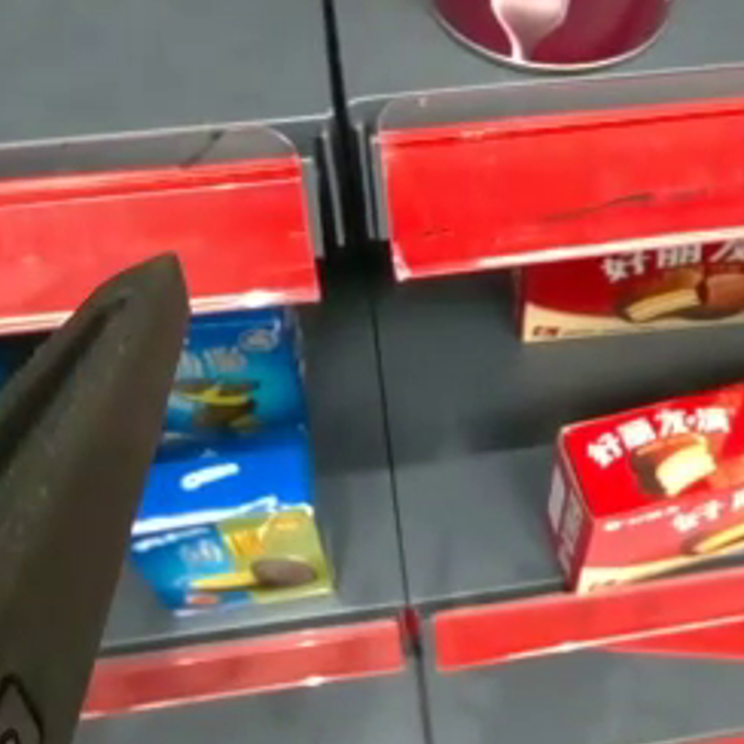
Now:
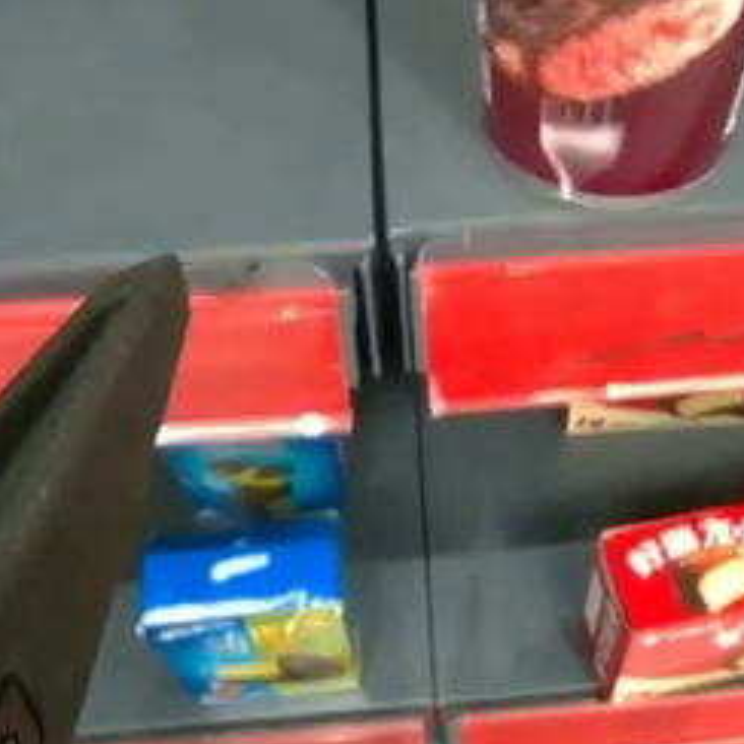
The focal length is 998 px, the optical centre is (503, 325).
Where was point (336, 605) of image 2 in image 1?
[306, 507]
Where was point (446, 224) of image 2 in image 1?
[402, 94]
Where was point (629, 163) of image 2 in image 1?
[576, 26]
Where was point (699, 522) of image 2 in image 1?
[655, 414]
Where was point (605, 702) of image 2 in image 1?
[570, 593]
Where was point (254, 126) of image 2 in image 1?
[206, 9]
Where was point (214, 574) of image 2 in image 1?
[185, 483]
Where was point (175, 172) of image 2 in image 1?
[130, 55]
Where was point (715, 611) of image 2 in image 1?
[672, 495]
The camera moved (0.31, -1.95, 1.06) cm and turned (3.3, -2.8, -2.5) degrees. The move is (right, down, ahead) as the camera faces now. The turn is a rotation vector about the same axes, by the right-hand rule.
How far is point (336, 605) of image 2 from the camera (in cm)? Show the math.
Same point in image 1: (306, 507)
Lens distortion: small
With the camera's turn undone = (306, 507) rotated by (-3.3, 2.8, 2.5) degrees = (345, 557)
Disparity in y = 557 - 605 = -48 px
Pixels from centre = 557 - 325 = 232 px
Depth = (focal length * move down - pixels from centre * move ahead) / disparity = (998 * (-1.95) - 232 * 1.06) / (-48) = (-1946.1 - 245.92) / (-48) = -2192.02 / (-48) = 45.7 cm
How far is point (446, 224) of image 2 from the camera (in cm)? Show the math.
Same point in image 1: (402, 94)
Lens distortion: small
With the camera's turn undone = (402, 94) rotated by (-3.3, 2.8, 2.5) degrees = (461, 151)
Disparity in y = 151 - 224 = -73 px
Pixels from centre = 151 - 325 = -174 px
Depth = (focal length * move down - pixels from centre * move ahead) / disparity = (998 * (-1.95) - (-174) * 1.06) / (-73) = (-1946.1 - (-184.44)) / (-73) = -1761.66 / (-73) = 24.1 cm
